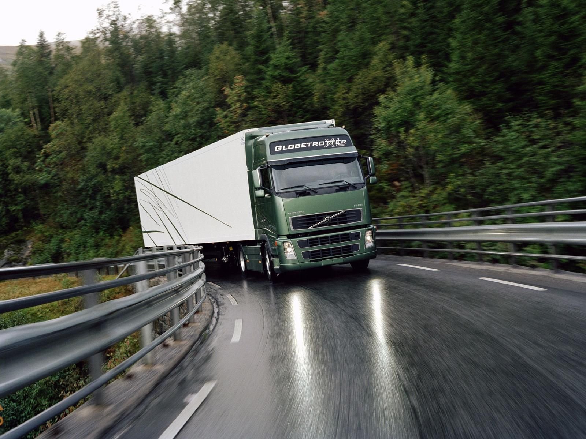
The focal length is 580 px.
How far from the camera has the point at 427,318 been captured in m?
7.36

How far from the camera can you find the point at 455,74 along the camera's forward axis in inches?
1056

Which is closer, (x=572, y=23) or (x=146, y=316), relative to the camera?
(x=146, y=316)

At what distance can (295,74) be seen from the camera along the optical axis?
37.6 meters

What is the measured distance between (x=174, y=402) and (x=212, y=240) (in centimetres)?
1364

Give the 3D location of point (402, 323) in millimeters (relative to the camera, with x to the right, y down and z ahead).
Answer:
(1369, 1305, 7219)

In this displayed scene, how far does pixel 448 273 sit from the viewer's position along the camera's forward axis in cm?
1185

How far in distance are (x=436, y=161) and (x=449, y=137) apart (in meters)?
1.00

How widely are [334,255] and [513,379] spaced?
8.34 metres

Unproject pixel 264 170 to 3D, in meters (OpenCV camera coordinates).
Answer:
(-0.68, -1.17, 13.67)

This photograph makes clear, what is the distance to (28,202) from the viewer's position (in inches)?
2400

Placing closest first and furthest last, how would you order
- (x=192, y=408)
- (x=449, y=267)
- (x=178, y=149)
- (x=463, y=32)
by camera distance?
(x=192, y=408), (x=449, y=267), (x=463, y=32), (x=178, y=149)

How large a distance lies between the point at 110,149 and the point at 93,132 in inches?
323

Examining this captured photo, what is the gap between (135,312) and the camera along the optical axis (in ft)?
17.7

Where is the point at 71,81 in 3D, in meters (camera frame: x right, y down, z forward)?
(-23.49, -14.66, 61.25)

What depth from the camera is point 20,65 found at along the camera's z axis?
256 ft

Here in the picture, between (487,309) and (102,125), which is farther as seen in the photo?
(102,125)

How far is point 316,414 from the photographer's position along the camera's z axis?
161 inches

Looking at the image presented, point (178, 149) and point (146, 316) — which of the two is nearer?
point (146, 316)

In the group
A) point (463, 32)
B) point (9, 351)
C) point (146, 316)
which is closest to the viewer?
point (9, 351)

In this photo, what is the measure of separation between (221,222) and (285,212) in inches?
197

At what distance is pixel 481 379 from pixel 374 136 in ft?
68.2

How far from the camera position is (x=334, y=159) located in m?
13.4
